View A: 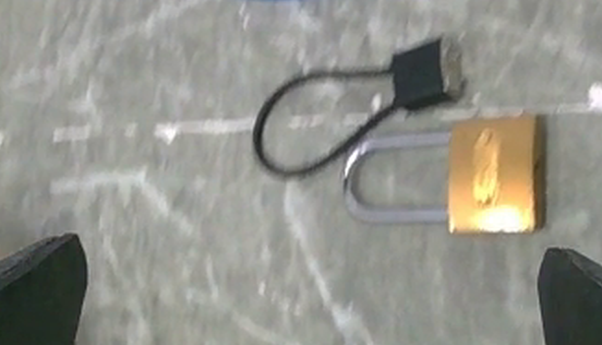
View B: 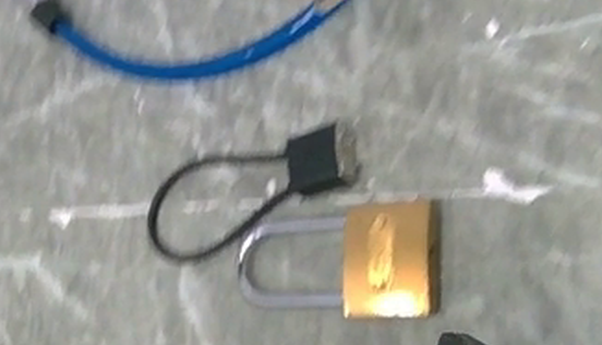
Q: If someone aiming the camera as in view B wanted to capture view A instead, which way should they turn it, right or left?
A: left
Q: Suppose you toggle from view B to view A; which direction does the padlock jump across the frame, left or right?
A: right
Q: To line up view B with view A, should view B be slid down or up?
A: up
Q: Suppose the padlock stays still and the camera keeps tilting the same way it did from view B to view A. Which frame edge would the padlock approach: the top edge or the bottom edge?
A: the top edge
